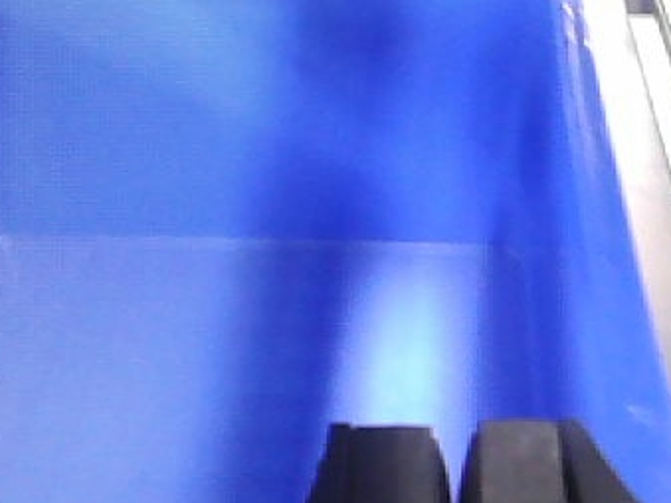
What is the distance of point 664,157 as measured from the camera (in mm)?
543

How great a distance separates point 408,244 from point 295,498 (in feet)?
0.519

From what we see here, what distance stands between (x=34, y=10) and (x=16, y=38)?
17mm

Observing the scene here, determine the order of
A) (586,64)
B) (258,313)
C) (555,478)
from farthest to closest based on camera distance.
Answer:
(258,313)
(586,64)
(555,478)

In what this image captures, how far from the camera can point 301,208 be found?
1.672 feet

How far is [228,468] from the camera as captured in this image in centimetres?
41.7

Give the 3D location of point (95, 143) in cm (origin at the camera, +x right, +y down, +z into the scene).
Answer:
(-11.7, -5.4, 49.8)

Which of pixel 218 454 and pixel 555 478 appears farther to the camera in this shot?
pixel 218 454

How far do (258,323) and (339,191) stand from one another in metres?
0.079

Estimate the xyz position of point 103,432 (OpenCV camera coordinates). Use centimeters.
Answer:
(-9.8, 7.7, 43.6)

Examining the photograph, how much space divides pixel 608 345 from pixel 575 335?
0.180ft

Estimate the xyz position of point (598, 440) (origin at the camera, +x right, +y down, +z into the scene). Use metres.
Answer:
(0.067, 0.048, 0.245)

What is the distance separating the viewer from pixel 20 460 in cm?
42.8

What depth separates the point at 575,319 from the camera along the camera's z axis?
30.3cm

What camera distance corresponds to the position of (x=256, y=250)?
1.701ft

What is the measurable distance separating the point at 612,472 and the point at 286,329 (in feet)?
1.238

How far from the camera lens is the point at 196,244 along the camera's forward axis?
52.4 cm

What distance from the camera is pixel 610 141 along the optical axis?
0.330 m

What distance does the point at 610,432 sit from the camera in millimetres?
236

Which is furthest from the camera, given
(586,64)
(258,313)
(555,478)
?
(258,313)

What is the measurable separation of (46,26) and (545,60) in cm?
22.7

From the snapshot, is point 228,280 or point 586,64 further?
point 228,280
